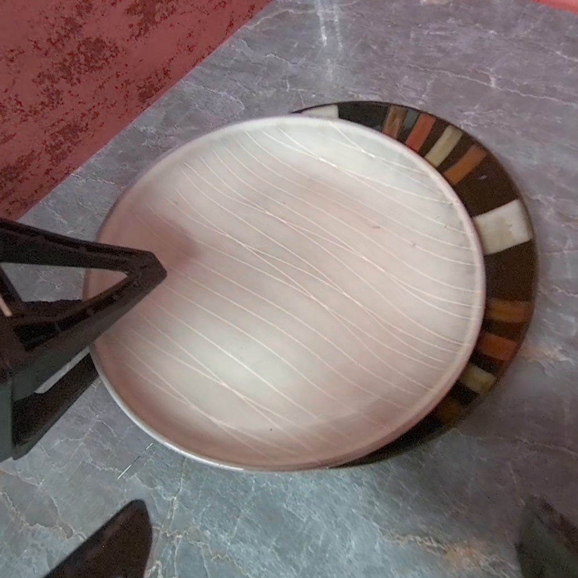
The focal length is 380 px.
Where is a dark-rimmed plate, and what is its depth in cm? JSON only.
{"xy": [504, 256], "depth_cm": 20.3}
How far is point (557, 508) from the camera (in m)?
0.172
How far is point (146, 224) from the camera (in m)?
0.215
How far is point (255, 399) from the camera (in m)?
0.187
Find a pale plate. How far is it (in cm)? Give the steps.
Pixel: (292, 286)
Endpoints: (283, 470), (298, 115)
Span in the image = sqrt((298 - 283)^2 + (470 - 115)^2) = 355 px
Physical span ≈ 19.4 cm
Depth = focal length * physical span / span in the image = 380 * 19.4 / 355 = 20.8 cm
